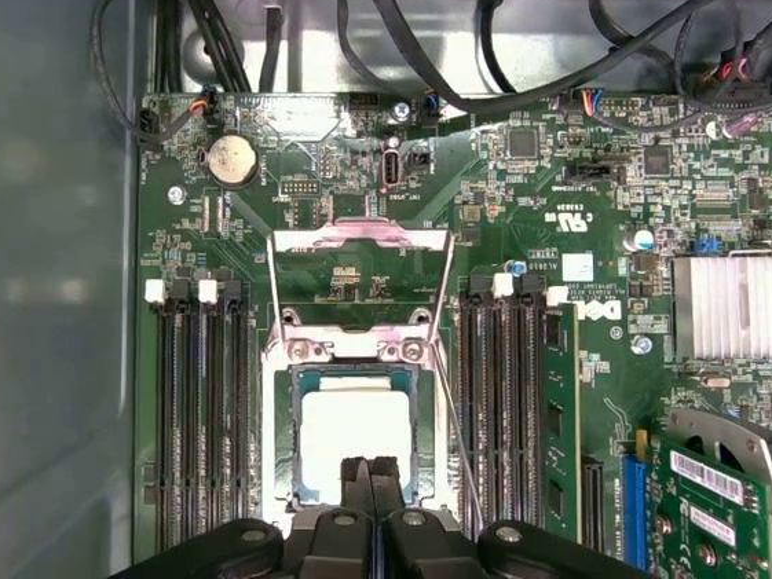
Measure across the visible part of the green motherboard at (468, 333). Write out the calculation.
Real span ≈ 22.7 cm
Opposite edges: (138, 327), (675, 338)
Apparent span = √((675 - 138)² + (338 - 327)²) = 537 px
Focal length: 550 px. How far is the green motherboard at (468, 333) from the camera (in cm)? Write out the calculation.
Distance from the camera = focal length × real span / apparent span = 550 × 22.7 / 537 = 23.2 cm
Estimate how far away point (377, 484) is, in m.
0.145
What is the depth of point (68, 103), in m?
0.175
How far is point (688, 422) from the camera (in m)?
0.195
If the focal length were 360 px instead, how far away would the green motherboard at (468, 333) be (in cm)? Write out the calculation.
Distance from the camera = focal length × real span / apparent span = 360 × 22.7 / 537 = 15.2 cm
